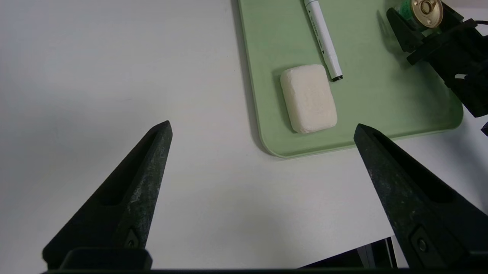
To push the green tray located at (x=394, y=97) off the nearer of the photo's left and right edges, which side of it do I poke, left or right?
left
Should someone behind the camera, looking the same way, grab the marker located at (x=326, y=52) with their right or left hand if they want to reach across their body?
left
